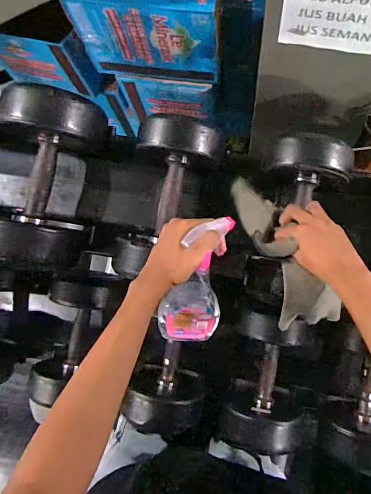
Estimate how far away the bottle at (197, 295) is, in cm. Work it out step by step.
Endpoints: (203, 223), (184, 342)
True size ≈ 16.8 cm
Size in pixels = √((203 - 184)² + (342 - 223)²) = 121 px
Focal length ≈ 380 px
Distance = focal length × true size / size in pixels = 380 × 16.8 / 121 = 52.8 cm
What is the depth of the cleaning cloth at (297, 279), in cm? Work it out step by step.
Endpoints: (238, 177), (292, 322)
True size ≈ 23.5 cm
Size in pixels = √((292 - 238)² + (322 - 177)²) = 155 px
Distance = focal length × true size / size in pixels = 380 × 23.5 / 155 = 57.6 cm
